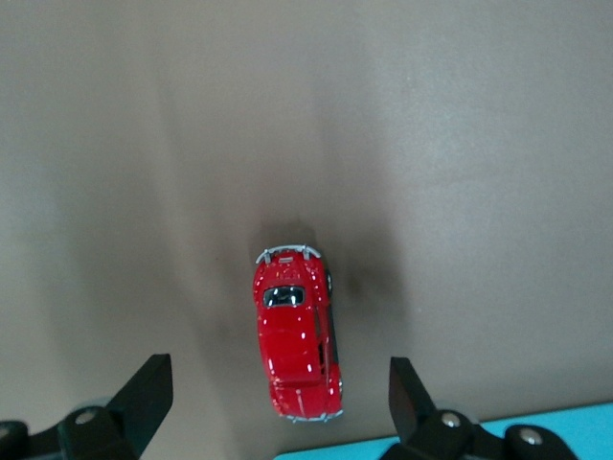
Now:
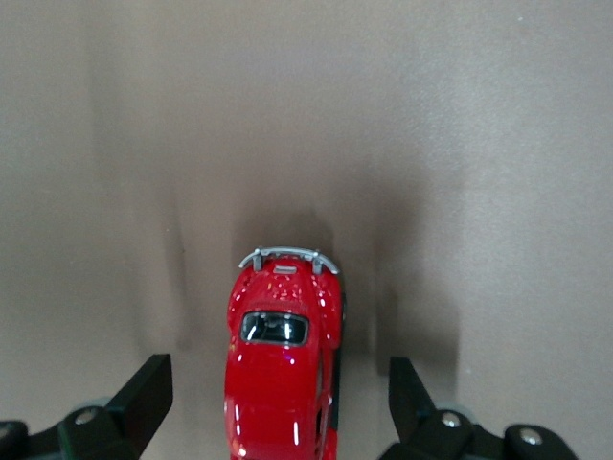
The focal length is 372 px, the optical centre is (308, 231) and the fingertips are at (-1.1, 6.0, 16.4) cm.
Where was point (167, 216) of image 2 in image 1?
[201, 237]
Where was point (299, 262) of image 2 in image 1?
[294, 253]
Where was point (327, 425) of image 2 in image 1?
[328, 358]
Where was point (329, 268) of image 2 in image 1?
[314, 254]
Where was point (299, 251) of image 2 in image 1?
[293, 246]
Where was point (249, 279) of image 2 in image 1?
[263, 270]
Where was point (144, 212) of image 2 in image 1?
[185, 235]
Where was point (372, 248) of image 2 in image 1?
[341, 237]
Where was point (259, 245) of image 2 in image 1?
[266, 246]
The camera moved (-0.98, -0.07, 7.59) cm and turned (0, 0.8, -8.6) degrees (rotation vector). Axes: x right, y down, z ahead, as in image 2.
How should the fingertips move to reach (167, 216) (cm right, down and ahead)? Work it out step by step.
In image 1: (201, 237)
Lens distortion: small
With the camera's turn undone = (201, 237) rotated by (0, -0.8, 8.6) degrees = (196, 221)
Shift in x = 196 − 167 = 29 px
Pixels from centre = 196 − 308 = -112 px
Depth = (focal length × move right − pixels from centre × move ahead) / shift = (372 × (-0.98) − (-112) × 7.59) / 29 = (-364.56 − (-850.08)) / 29 = 485.52 / 29 = 16.7 cm
Right of the camera = (x − centre x) × depth / focal length = (167 − 308) × 16.7 / 372 = -6.3 cm
Down from the camera = (y − centre y) × depth / focal length = (216 − 231) × 16.7 / 372 = -0.7 cm
From the fingertips = (right, down, depth) − fingertips = (-6.3, -0.7, 16.7) − (-1.1, 6.0, 16.4) = (-5.2, -6.7, 0.3) cm
If I closed now, would that point be between the fingertips? no
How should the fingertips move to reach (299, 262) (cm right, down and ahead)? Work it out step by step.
In image 1: (294, 253)
Lens distortion: small
With the camera's turn undone = (294, 253) rotated by (0, -0.8, 8.6) degrees = (286, 250)
Shift in x = 286 − 299 = -13 px
Pixels from centre = 286 − 308 = -22 px
Depth = (focal length × move right − pixels from centre × move ahead) / shift = (372 × (-0.98) − (-22) × 7.59) / (-13) = (-364.56 − (-166.98)) / (-13) = -197.58 / (-13) = 15.2 cm
Right of the camera = (x − centre x) × depth / focal length = (299 − 308) × 15.2 / 372 = -0.4 cm
Down from the camera = (y − centre y) × depth / focal length = (262 − 231) × 15.2 / 372 = 1.3 cm
From the fingertips = (right, down, depth) − fingertips = (-0.4, 1.3, 15.2) − (-1.1, 6.0, 16.4) = (0.7, -4.7, -1.2) cm
If I closed now, would that point be between the fingertips? no
